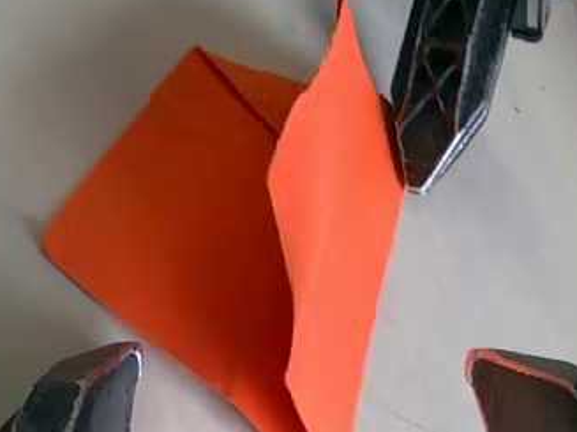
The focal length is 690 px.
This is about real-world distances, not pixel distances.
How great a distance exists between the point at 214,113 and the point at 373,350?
6.5 centimetres

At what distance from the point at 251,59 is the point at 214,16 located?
0.044ft

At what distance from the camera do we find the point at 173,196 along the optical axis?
13.1cm

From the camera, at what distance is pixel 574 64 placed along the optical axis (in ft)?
1.684

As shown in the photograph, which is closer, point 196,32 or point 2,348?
point 2,348

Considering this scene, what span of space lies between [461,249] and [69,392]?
159 millimetres

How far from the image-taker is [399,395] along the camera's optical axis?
16.2 cm

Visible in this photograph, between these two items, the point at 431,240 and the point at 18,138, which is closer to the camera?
the point at 18,138

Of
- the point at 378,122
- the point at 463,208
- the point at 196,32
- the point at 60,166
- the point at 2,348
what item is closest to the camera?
the point at 2,348

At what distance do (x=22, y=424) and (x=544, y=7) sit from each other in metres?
0.214

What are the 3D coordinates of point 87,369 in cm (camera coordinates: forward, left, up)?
(9.1, 2.7, -2.1)

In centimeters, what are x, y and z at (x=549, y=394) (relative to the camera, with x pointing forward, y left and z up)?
(8.0, -3.1, -2.1)

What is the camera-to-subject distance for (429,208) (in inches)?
8.32

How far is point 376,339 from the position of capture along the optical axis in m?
0.163

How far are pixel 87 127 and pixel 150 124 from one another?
1.5cm

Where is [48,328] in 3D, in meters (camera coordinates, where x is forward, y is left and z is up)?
(0.101, 0.036, -0.017)

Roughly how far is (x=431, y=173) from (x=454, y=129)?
0.045 ft

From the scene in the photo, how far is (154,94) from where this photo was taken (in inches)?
5.43

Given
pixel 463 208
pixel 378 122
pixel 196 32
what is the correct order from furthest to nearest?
pixel 463 208
pixel 378 122
pixel 196 32

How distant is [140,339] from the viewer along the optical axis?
0.374 feet

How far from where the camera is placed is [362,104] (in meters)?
0.182

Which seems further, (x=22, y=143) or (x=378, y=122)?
(x=378, y=122)

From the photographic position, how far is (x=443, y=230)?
213 millimetres
